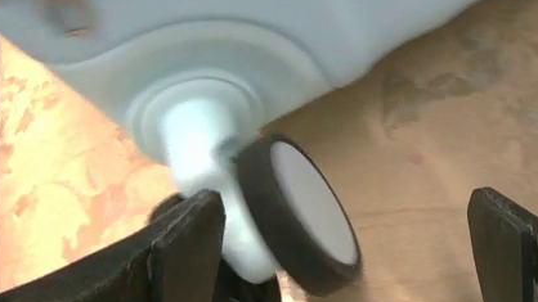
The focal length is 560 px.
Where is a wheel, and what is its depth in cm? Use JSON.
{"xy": [299, 215], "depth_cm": 16.3}
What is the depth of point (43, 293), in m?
0.081
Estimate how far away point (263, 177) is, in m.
0.162
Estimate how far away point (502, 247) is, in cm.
11.9
